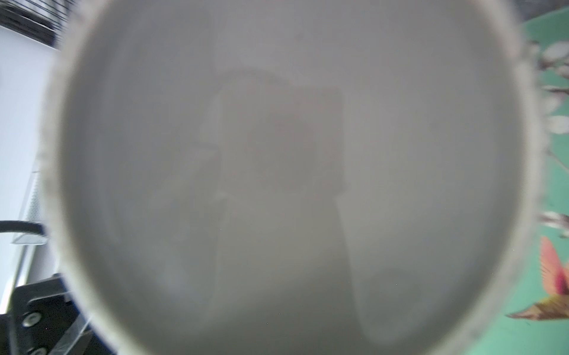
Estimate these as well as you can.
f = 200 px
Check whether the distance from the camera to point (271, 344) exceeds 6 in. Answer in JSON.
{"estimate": false}

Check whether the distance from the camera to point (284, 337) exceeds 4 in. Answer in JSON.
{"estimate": false}

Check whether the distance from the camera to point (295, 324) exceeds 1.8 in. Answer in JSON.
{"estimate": true}

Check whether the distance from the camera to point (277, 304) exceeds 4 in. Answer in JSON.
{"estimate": false}

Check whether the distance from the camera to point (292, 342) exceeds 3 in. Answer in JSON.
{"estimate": false}

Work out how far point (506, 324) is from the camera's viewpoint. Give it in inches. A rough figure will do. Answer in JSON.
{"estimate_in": 7}

